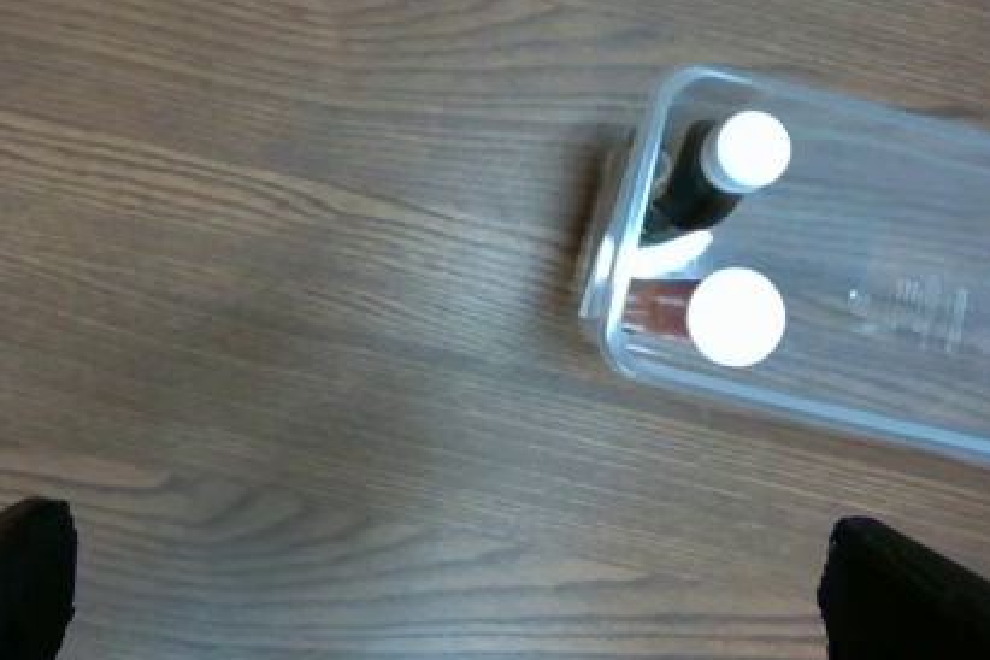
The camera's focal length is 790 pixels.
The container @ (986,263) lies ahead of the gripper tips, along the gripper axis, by 314 mm.
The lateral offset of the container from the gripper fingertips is 297 mm right.
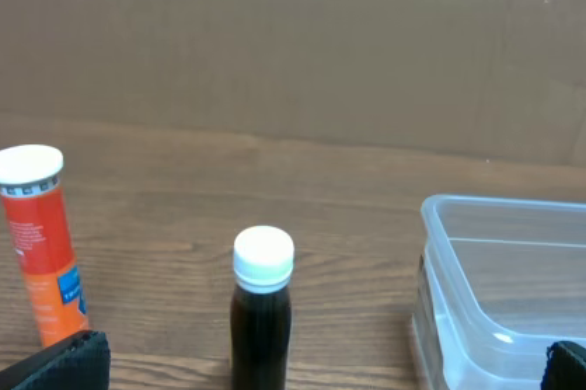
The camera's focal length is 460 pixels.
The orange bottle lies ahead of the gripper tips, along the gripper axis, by 133 mm.
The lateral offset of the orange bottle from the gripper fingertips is 147 mm left.
